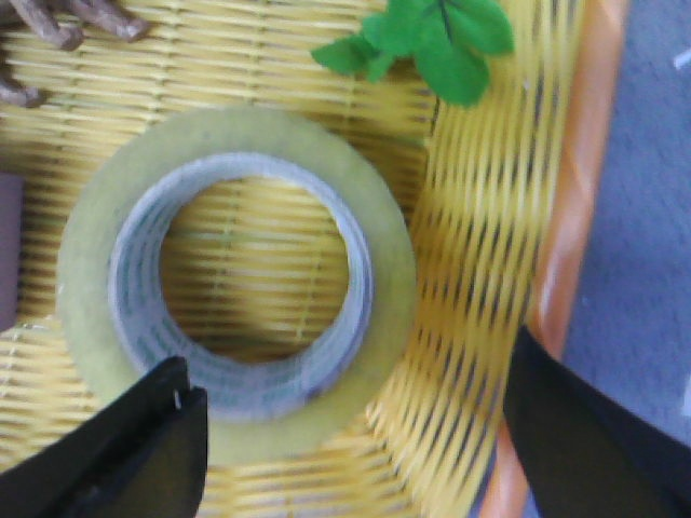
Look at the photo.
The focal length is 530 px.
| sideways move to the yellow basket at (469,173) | 42 mm to the right |
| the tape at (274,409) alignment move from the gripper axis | 25 mm to the left; 39 mm down |
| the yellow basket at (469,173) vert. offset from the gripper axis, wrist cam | 28 mm up |
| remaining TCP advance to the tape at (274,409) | 44 mm |
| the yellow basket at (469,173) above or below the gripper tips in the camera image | above |
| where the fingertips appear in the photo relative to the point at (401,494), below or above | above |
